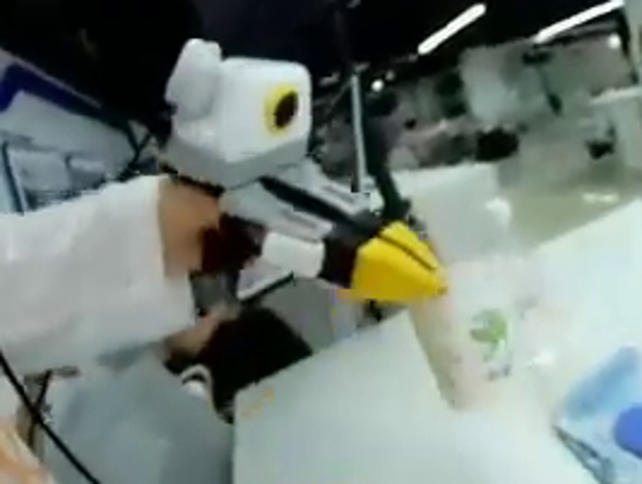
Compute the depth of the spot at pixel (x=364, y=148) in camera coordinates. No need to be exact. 0.82 metres
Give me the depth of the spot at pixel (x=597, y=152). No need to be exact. 4.24 metres
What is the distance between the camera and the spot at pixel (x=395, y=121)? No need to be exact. 5.16 metres
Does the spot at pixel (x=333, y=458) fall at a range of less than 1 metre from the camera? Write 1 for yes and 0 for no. 1
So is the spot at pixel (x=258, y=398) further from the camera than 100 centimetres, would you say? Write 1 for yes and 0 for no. 0
